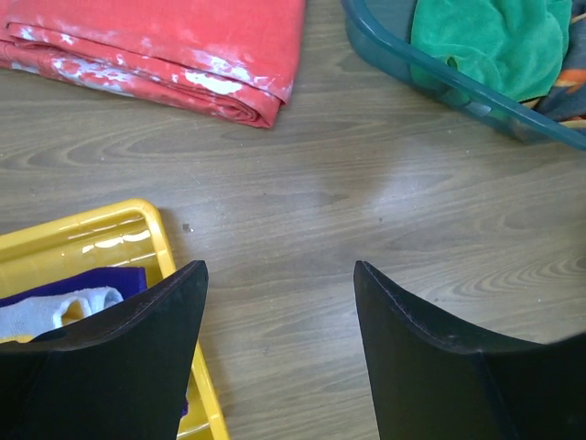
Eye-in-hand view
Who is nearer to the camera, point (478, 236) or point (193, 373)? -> Point (193, 373)
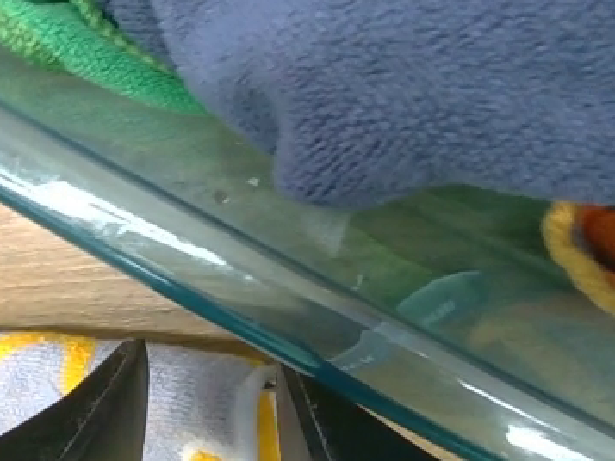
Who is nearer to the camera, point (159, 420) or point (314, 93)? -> Point (314, 93)
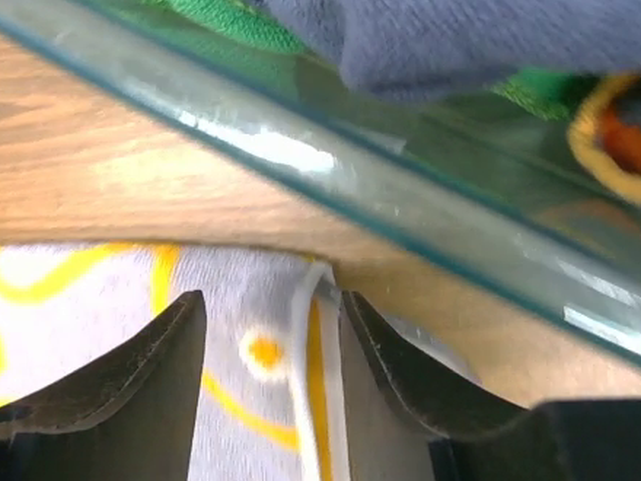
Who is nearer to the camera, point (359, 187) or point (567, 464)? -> Point (567, 464)
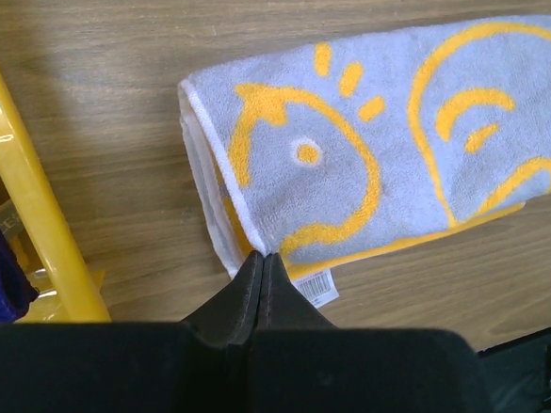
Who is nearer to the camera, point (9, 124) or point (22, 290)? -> Point (9, 124)
